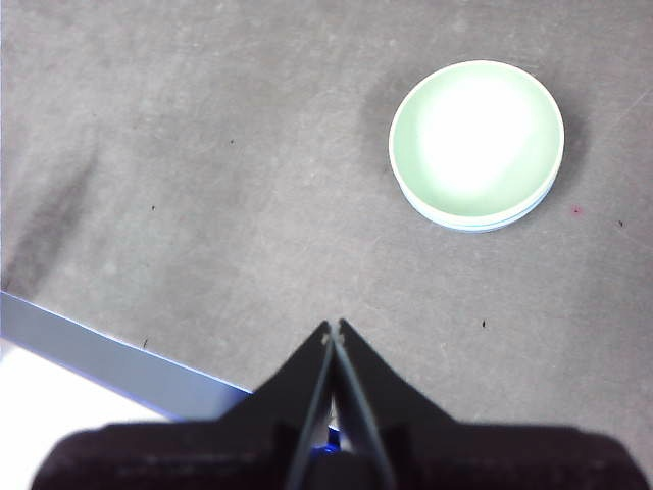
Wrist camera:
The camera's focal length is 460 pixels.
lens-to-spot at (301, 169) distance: 507 mm
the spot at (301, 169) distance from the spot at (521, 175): 227 mm
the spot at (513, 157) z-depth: 411 mm
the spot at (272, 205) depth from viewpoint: 503 mm
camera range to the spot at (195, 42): 605 mm
